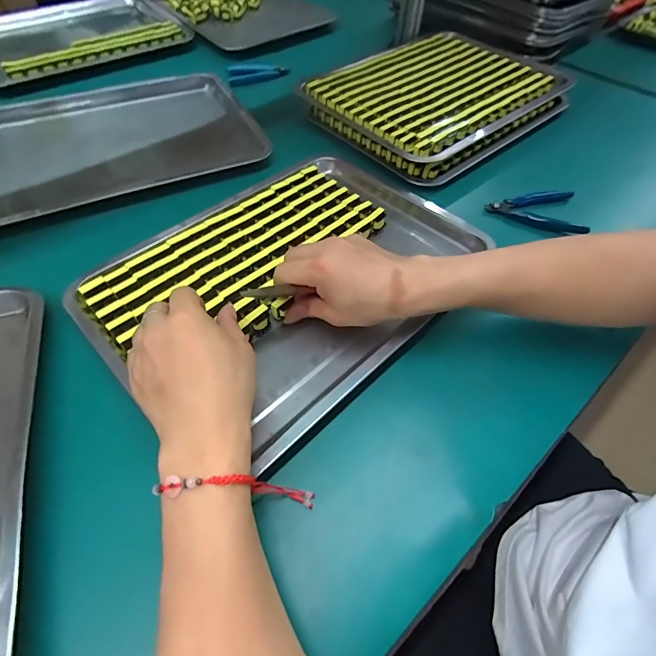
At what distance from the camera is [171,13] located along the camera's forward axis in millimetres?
832

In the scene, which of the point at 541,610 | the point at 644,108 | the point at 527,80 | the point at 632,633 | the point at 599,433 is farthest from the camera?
the point at 599,433

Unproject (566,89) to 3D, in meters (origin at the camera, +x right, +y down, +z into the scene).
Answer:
(0.382, -0.382, 0.619)

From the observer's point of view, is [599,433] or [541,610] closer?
[541,610]

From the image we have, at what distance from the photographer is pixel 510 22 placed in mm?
701

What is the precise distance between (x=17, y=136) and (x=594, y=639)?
91.4 cm

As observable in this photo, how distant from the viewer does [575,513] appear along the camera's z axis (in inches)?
16.85

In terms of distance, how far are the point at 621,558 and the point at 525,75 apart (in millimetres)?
671

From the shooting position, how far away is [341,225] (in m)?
0.451

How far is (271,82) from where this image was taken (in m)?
0.723

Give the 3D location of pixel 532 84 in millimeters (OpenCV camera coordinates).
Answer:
(317, -378, 599)

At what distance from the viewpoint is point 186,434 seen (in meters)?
0.235

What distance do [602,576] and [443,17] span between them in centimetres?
93.2

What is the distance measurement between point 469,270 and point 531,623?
0.343 meters

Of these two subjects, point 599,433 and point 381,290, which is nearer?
point 381,290

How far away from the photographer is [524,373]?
1.204 feet

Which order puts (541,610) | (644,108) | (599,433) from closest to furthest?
(541,610) < (644,108) < (599,433)

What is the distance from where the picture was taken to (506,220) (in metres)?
0.492

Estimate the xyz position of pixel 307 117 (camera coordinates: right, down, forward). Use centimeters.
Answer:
(-3.3, -33.1, 60.7)

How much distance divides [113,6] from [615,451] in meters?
1.798

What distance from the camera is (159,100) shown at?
64.7cm

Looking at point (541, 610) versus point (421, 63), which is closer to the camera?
point (541, 610)

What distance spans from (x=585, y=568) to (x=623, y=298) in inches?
9.76
